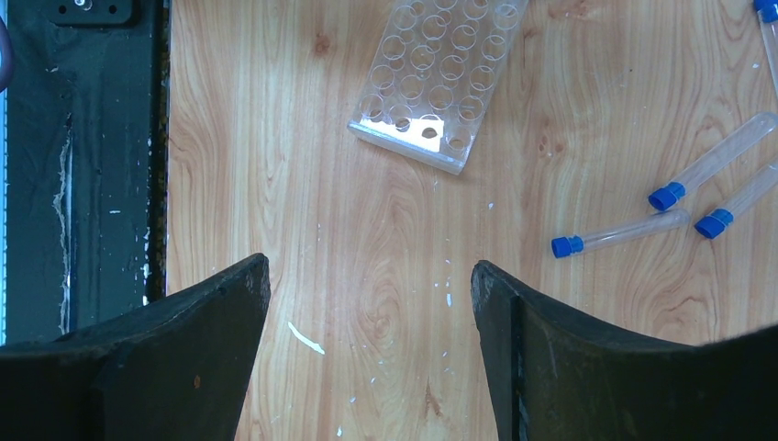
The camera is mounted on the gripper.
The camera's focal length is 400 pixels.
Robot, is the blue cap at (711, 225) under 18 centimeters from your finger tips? No
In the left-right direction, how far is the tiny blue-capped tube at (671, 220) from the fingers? 19.0 centimeters to the right
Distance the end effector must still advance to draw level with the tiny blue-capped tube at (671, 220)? About 7.9 centimeters
